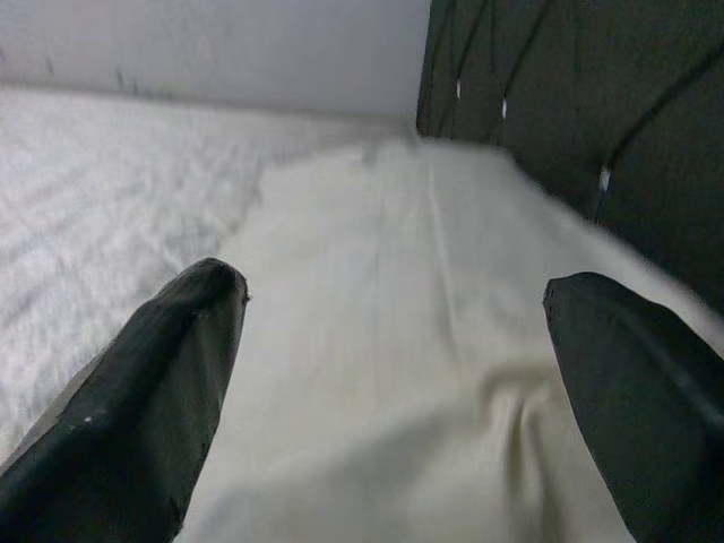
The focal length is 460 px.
Q: How far into the scene is the pillow located at (x=397, y=339), counting from the camera?
A: Approximately 8.6 in
Q: Is the gap between the camera and the spot at (x=559, y=290) smaller than 6.8 in? Reply YES or NO.
A: YES
Q: Report the depth value at the spot at (x=234, y=172).
A: Approximately 32.1 in
Q: So which is further, the spot at (x=103, y=248) or the spot at (x=319, y=376)?
A: The spot at (x=103, y=248)
Q: The spot at (x=152, y=304) or the spot at (x=264, y=421), farther from camera?
A: The spot at (x=264, y=421)
